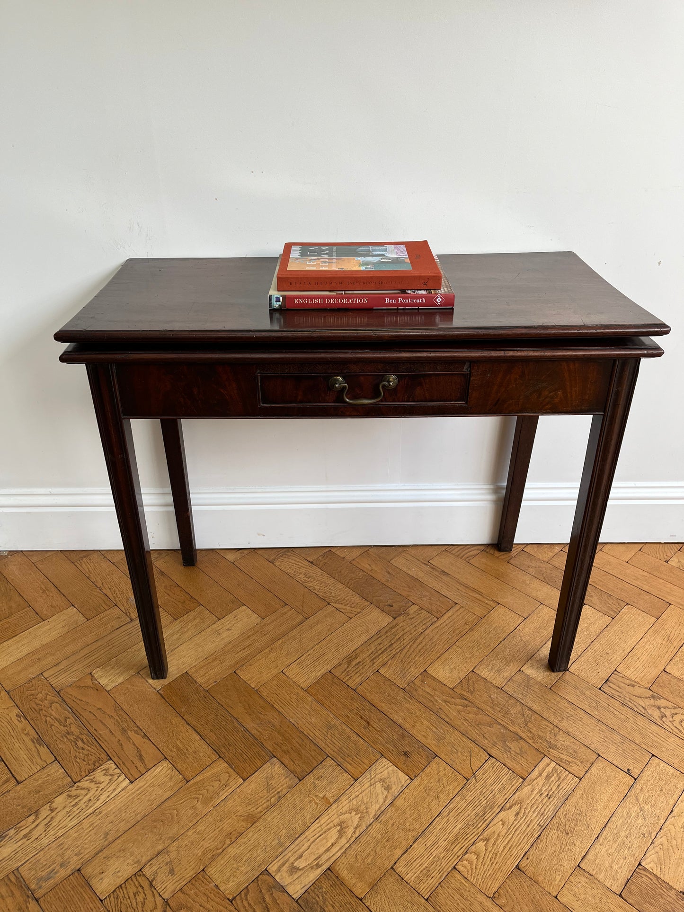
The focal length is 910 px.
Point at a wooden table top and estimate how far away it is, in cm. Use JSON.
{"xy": [251, 321], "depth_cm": 137.2}
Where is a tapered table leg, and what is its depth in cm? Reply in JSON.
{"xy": [128, 509], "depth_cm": 150.4}
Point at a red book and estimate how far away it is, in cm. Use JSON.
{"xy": [361, 297], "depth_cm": 139.0}
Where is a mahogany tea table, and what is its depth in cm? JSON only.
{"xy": [360, 376], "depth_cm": 138.5}
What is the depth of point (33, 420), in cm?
187.4
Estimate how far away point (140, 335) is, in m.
1.338
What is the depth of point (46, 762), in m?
1.517
